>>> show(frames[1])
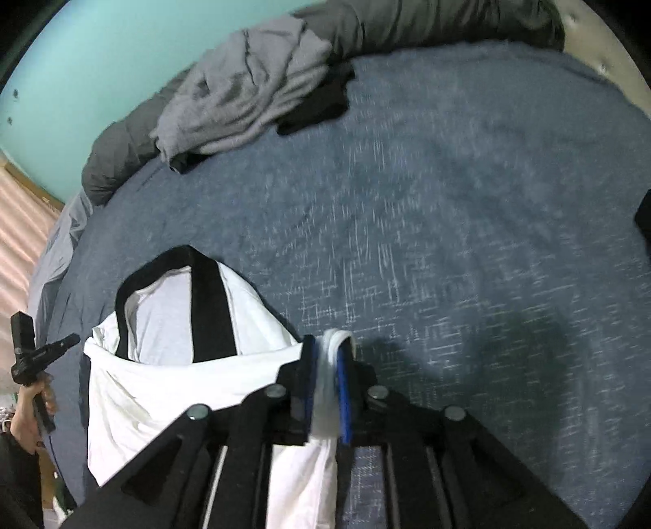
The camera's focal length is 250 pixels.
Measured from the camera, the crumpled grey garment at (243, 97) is 34.3 cm away.
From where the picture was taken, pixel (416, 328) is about 15.5 cm away.
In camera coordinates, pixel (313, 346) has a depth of 11.1 cm.
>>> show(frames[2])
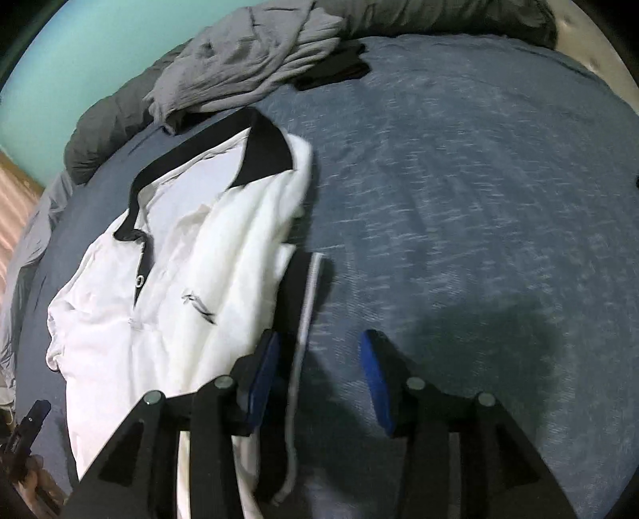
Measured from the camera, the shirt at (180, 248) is 17.2 cm away.
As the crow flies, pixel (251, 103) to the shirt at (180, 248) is 29.6 cm.
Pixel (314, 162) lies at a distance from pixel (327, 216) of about 6.4 cm.
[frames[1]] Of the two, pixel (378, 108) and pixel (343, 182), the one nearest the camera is pixel (343, 182).
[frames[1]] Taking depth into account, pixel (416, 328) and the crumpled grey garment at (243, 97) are 45.4 cm apart.
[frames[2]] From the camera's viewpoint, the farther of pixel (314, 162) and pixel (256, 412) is pixel (314, 162).
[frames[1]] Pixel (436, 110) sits 23.0 cm from the camera.
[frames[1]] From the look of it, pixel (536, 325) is 11.9 cm from the camera.
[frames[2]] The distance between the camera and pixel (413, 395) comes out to 7.0 cm.
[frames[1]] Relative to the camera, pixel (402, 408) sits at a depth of 6.9 cm.
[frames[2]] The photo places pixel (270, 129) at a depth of 20.0 cm.
